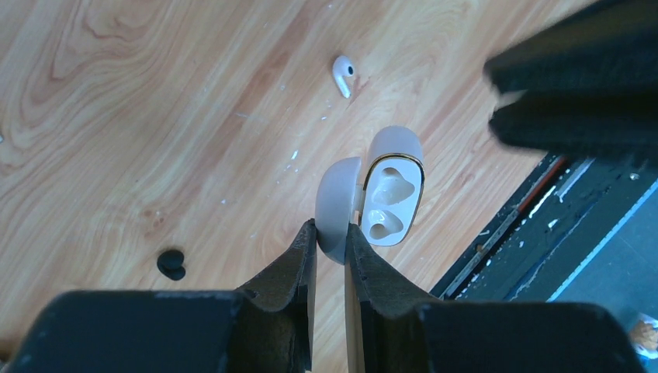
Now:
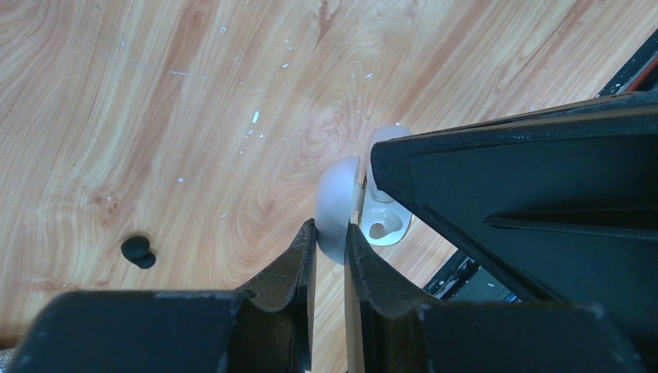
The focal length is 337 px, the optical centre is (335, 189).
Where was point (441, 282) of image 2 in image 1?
hidden
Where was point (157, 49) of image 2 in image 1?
[230, 96]
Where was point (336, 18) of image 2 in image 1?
[364, 88]
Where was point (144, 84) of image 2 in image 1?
[213, 121]
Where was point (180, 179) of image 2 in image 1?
[223, 201]
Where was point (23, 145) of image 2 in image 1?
[100, 160]
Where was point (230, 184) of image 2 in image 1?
[263, 208]
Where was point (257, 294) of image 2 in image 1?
on the gripper
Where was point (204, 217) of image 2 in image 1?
[235, 237]
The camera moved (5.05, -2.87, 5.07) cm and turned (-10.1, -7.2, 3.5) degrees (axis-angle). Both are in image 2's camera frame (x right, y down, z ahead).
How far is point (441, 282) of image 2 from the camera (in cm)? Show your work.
Match in image 1: hidden, so can't triangulate
Depth by eye ≈ 33.0 cm
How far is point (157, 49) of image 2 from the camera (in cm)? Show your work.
Match in image 1: (230, 96)
Lens distortion: small
With the camera's turn undone = (230, 96) rotated by (10.1, 7.2, -3.5) degrees = (262, 38)
Shift in x = 262 - 157 = 105 px
Pixels from centre = 262 - 335 = -73 px
Depth = (focal length × move right - pixels from centre × move ahead) / shift = (337 × 5.05 - (-73) × 5.07) / 105 = (1701.85 - (-370.11)) / 105 = 2071.96 / 105 = 19.7 cm
